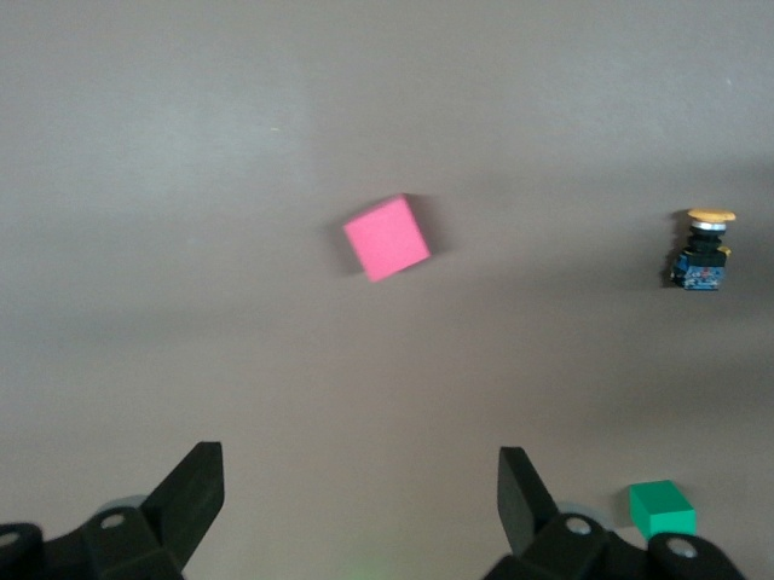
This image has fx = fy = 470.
To face the button seen at (703, 250) head-on, the arm should shift in its camera frame up.
The left/right displacement of the button seen at (703, 250) relative to the tool tip is 316 millimeters right.
The button seen at (703, 250) lies ahead of the gripper tips, along the gripper axis, by 301 millimeters.
